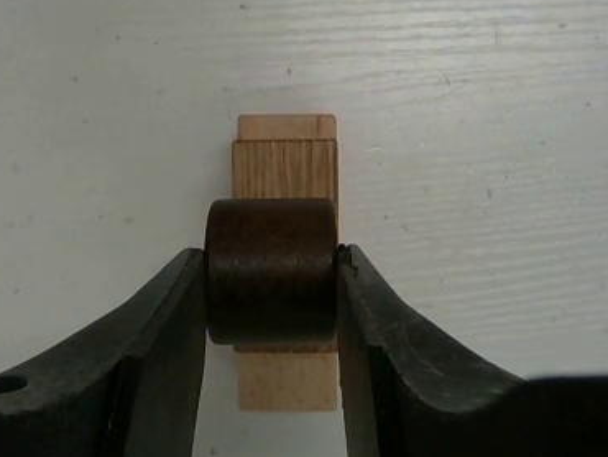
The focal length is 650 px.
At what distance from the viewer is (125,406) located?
0.270ft

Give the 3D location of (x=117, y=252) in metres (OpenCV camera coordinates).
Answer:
(-0.065, 0.008, 0.225)

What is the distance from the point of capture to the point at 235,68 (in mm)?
222

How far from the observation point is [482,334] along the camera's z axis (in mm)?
225

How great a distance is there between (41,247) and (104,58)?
69mm

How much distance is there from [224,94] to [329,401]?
107 mm

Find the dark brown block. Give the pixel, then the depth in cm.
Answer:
(273, 272), 14.7 cm

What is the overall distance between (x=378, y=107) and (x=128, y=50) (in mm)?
89

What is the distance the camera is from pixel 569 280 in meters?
0.224

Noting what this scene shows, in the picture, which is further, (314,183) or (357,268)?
(314,183)

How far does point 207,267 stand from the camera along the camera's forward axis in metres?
0.147

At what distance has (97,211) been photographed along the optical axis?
0.736 ft

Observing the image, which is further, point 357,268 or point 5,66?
point 5,66

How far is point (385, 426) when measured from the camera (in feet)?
0.234

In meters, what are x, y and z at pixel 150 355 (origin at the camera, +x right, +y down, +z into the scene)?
(-0.022, 0.018, 0.093)

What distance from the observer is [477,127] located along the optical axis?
0.222 metres

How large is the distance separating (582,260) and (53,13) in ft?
0.666

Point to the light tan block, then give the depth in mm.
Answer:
(286, 156), 180 mm

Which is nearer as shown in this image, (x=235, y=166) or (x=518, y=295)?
(x=235, y=166)
